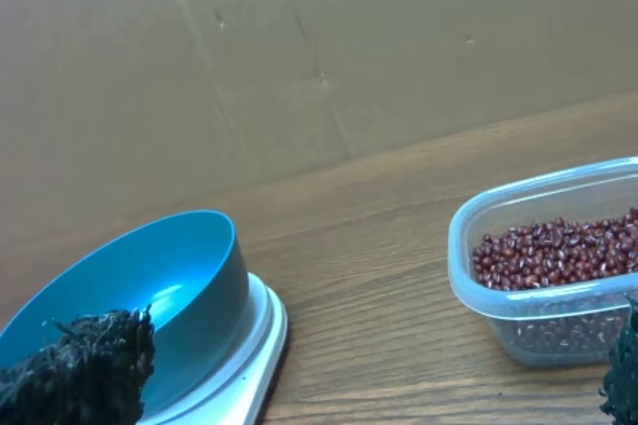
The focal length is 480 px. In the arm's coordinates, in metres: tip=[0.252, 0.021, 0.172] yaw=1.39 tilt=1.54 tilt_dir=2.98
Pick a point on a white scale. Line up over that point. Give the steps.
White scale: at (223, 403)
Where the gripper would land: below the picture
Offset right in the picture ≈ -0.167 m
Offset up in the picture ≈ 0.137 m
Picture right, in the arm's axes = (cos(yaw), sin(yaw)) = (cos(1.39), sin(1.39)) = (0.180, 0.984)
Picture up, in the arm's axes = (-sin(yaw), cos(yaw)) = (-0.984, 0.180)
Move = offset right · picture right + offset up · picture up = -0.167 · (0.180, 0.984) + 0.137 · (-0.984, 0.180) = (-0.165, -0.140) m
Goal = tip + move = (0.252, 0.021) + (-0.165, -0.140) = (0.087, -0.119) m
Distance to move = √((-0.165)² + (-0.140)²) = 0.216 m
Lined up before the move (within 0.02 m)? 0.216 ≥ 0.02, so no
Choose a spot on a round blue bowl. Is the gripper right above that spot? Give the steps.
Round blue bowl: at (171, 270)
Where the gripper would land: below the picture
Offset right in the picture ≈ -0.236 m
Offset up in the picture ≈ 0.249 m
Picture right, in the arm's axes = (cos(yaw), sin(yaw)) = (cos(1.39), sin(1.39)) = (0.180, 0.984)
Picture up, in the arm's axes = (-sin(yaw), cos(yaw)) = (-0.984, 0.180)
Move = offset right · picture right + offset up · picture up = -0.236 · (0.180, 0.984) + 0.249 · (-0.984, 0.180) = (-0.287, -0.187) m
Goal = tip + move = (0.252, 0.021) + (-0.287, -0.187) = (-0.035, -0.166) m
Distance to move = √((-0.287)² + (-0.187)²) = 0.343 m
Lined up (within 0.02 m)? 0.343 ≥ 0.02, so no
